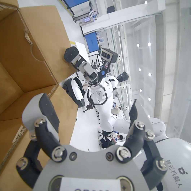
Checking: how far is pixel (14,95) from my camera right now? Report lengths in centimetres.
27.5 centimetres
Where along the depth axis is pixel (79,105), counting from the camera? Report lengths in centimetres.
208.0 centimetres
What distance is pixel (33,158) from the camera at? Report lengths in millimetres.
65 millimetres
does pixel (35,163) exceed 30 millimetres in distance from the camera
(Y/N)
Y
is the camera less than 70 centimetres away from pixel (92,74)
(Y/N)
Y
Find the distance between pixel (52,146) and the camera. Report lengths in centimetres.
6.0 centimetres
